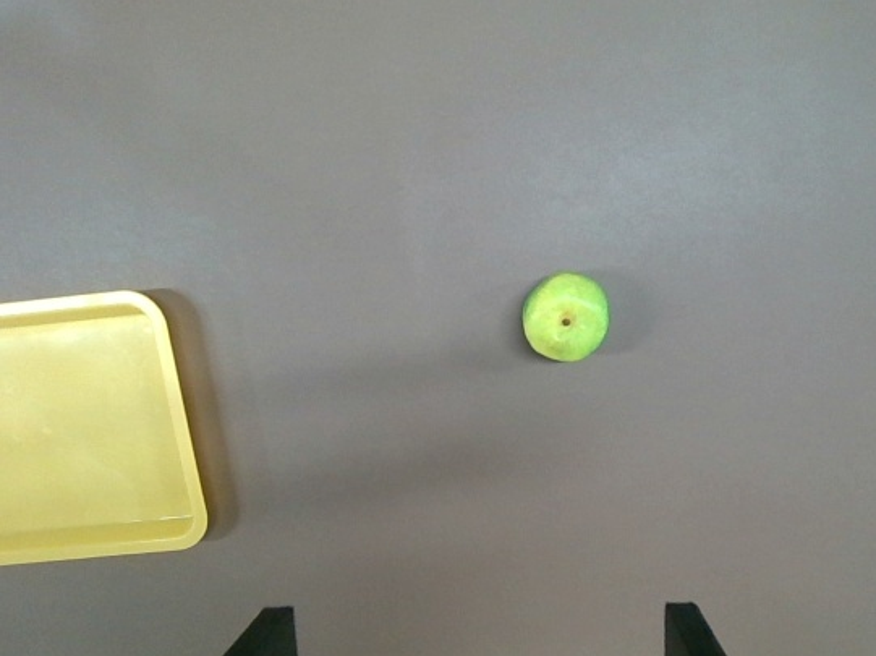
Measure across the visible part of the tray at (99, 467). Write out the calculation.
Real size ≈ 25.7 cm
Edge pixels: (82, 296), (105, 554)
Size in pixels = √((105 - 82)² + (554 - 296)²) = 259 px
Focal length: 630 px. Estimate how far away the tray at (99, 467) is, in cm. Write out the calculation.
Depth = focal length · real size / size in pixels = 630 · 25.7 / 259 = 62.5 cm
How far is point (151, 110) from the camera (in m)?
0.578
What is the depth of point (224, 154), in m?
0.583
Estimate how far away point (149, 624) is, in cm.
68.5
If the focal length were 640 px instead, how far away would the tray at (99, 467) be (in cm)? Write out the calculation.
Depth = focal length · real size / size in pixels = 640 · 25.7 / 259 = 63.5 cm
